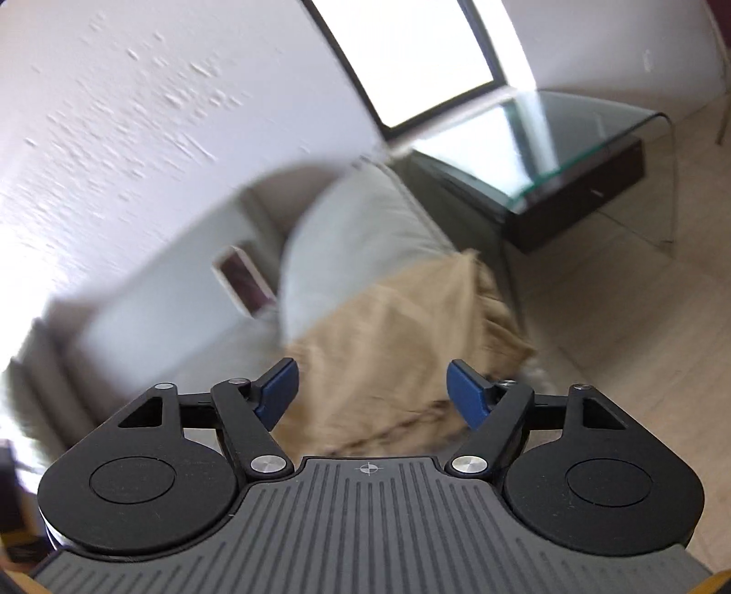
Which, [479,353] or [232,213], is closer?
[479,353]

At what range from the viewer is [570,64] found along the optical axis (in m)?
0.740

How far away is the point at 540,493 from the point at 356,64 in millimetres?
914

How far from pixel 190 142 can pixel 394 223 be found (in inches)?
20.40

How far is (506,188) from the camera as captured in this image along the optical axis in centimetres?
57.0

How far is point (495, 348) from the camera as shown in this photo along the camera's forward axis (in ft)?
0.867

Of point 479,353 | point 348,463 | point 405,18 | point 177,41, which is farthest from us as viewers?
point 405,18

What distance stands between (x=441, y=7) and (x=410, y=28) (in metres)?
0.123

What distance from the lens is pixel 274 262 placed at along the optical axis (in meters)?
0.691

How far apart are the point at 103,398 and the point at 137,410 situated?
1131 mm

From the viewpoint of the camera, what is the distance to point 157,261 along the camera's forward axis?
72.7cm

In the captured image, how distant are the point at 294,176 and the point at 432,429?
0.664m

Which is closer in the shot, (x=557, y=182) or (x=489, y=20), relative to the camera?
(x=557, y=182)

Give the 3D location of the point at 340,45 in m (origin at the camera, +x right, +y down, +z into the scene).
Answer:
(-0.084, -0.607, 0.669)

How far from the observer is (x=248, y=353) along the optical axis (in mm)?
660

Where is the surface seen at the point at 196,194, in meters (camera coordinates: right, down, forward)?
(-0.425, -0.236, 0.707)

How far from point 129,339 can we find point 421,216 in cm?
79.3

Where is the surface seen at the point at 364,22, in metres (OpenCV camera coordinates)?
(-0.027, -0.696, 0.667)

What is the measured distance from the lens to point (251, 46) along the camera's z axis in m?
0.562

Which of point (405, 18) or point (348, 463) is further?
point (405, 18)

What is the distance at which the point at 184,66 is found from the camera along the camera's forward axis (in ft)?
1.772

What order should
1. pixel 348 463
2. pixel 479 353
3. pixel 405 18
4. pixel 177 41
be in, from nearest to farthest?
pixel 348 463, pixel 479 353, pixel 177 41, pixel 405 18

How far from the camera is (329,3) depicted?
2.014ft
